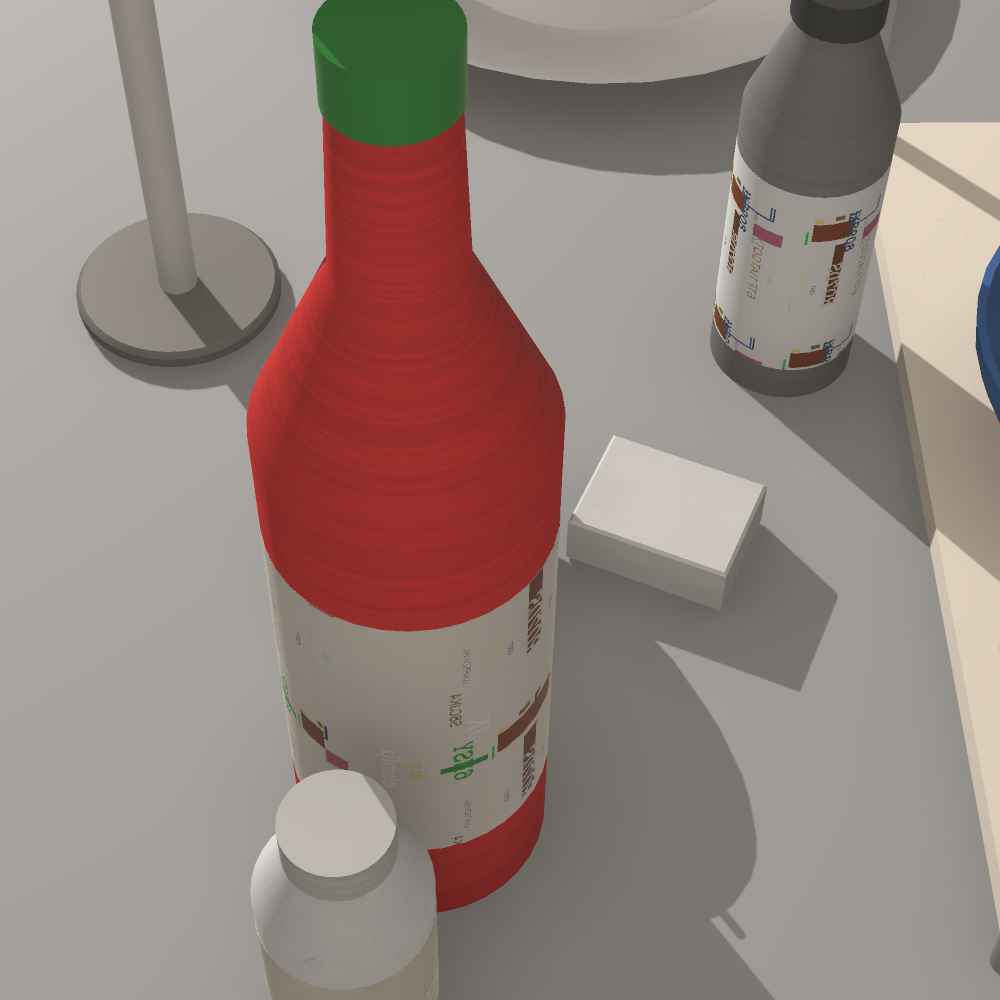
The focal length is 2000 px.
Relative to the camera, the bottle at [411, 468] sits at a depth of 44.4 cm.
Along the camera's viewing axis, the block at [665, 522] is 66.5 cm out.
The photo places pixel [417, 174] at a depth of 39.8 cm.
A string stretched from pixel [699, 111] to pixel [438, 632] would measure 40.2 cm.
The distance between the lens and pixel [223, 2] is 86.3 cm.
Comparing how far pixel [244, 916] and pixel [54, 248] are from the camera, the nearer is pixel [244, 916].
From the bottle at [411, 468] to the block at [665, 522] it is 23.4 cm.
In this image, the depth of pixel [438, 632] is roughly 48.3 cm.
